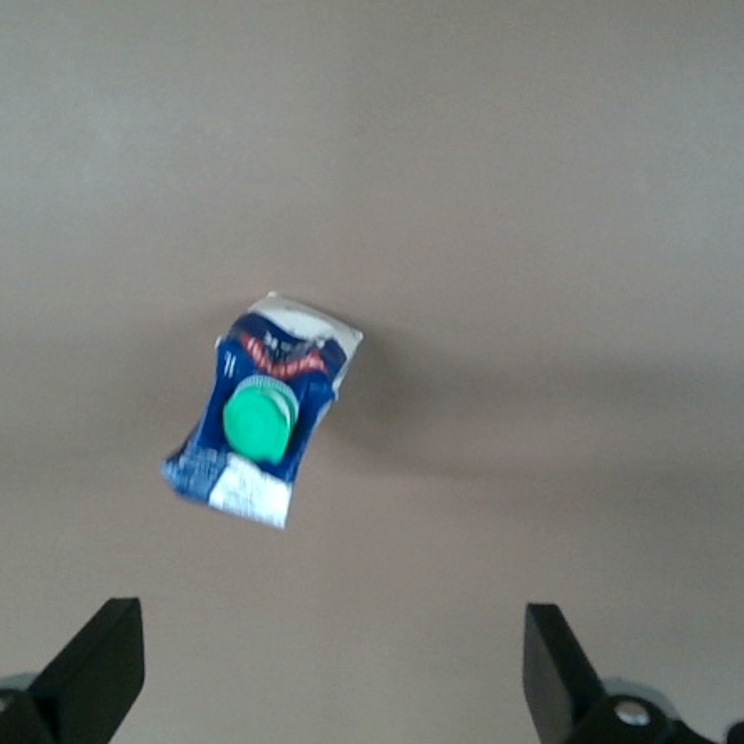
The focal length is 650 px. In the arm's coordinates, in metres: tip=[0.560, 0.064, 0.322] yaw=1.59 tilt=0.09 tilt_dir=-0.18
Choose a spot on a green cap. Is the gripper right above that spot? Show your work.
Green cap: at (262, 413)
Going straight down, the gripper lands at: (371, 372)
Error right in the image ~ -0.045 m
Error up in the image ~ 0.018 m, after correcting for the viewing angle (in raw pixels, the point is below the landing spot)
Image right, in the arm's axes = (cos(yaw), sin(yaw)) = (cos(1.59), sin(1.59)) = (-0.019, 1.000)
Image up, in the arm's axes = (-sin(yaw), cos(yaw)) = (-1.000, -0.019)
Move = error right * image right + error up * image up = -0.045 * (-0.019, 1.000) + 0.018 * (-1.000, -0.019) = (-0.017, -0.045) m
New position = tip + move = (0.560, 0.064) + (-0.017, -0.045) = (0.543, 0.019) m
Length of the move = sqrt((-0.017)**2 + (-0.045)**2) = 0.048 m
Lined up (within 0.02 m)? 0.048 >= 0.02, so no
